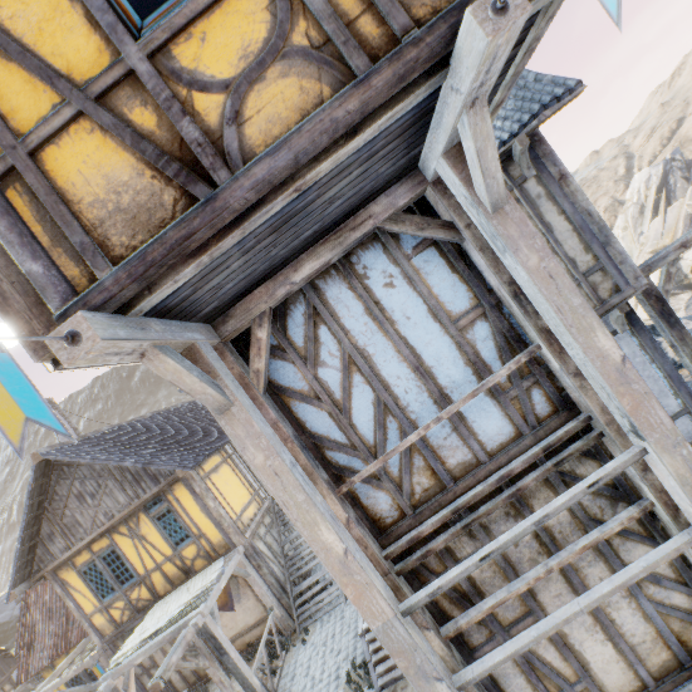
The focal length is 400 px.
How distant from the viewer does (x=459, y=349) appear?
4214mm

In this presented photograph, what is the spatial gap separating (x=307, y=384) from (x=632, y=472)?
3.34 m

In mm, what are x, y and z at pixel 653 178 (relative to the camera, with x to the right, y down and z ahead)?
(27951, -15074, 36971)

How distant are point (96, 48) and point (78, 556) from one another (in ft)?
49.5

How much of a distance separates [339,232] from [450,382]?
1897mm

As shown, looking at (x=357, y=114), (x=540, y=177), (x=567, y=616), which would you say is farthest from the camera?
(x=540, y=177)

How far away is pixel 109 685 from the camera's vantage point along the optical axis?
9.26 m

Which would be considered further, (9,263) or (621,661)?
(621,661)

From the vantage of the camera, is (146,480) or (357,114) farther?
(146,480)

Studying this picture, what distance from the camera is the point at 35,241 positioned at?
2.41 meters

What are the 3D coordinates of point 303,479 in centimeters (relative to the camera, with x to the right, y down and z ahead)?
(-37, 116, 343)

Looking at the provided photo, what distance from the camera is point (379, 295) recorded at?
4.24 m

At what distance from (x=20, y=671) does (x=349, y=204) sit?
23.1m

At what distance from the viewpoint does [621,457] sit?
3344 millimetres

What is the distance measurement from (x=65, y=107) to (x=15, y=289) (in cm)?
111

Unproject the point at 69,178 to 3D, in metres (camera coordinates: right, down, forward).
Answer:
(-1.64, -0.99, 2.43)

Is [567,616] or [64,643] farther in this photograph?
[64,643]

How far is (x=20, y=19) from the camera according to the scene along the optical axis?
2437 millimetres

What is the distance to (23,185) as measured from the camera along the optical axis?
2.45 meters

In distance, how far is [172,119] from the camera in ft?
7.75

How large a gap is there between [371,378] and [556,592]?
3032 millimetres

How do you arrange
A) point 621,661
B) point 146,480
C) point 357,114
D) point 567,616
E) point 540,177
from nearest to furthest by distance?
point 357,114 → point 567,616 → point 621,661 → point 540,177 → point 146,480

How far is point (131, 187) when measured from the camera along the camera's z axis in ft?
7.93
